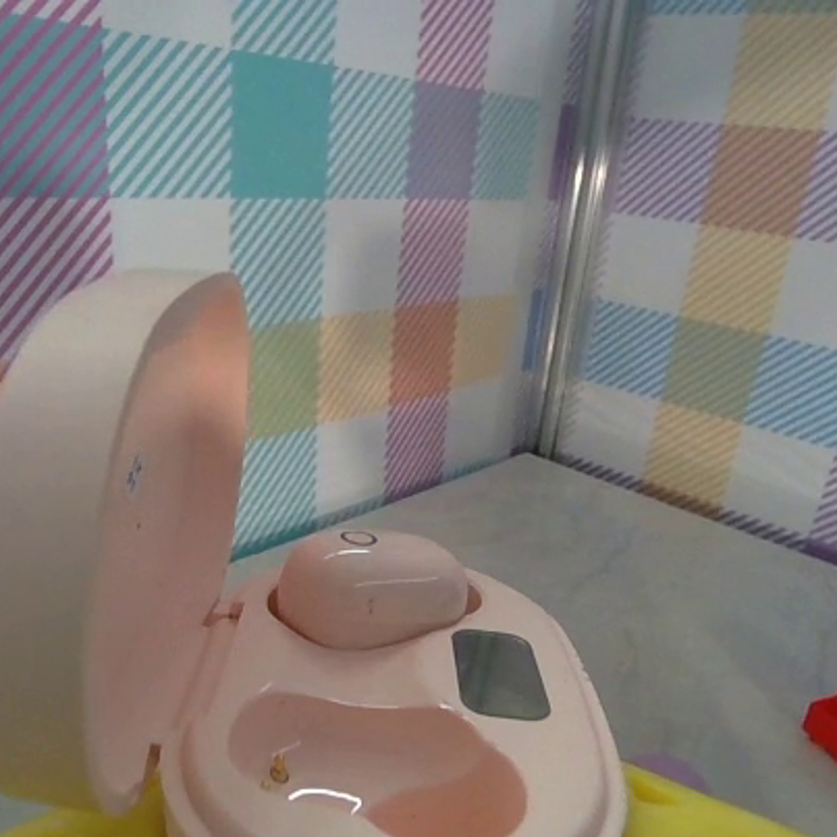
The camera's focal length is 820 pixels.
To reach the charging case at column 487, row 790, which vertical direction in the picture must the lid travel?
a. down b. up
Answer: a
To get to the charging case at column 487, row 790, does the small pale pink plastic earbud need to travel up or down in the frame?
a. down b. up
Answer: a
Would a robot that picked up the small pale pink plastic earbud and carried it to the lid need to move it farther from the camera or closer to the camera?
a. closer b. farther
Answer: a
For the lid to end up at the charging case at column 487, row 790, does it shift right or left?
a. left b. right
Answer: b
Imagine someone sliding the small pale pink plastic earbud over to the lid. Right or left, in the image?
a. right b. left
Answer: b
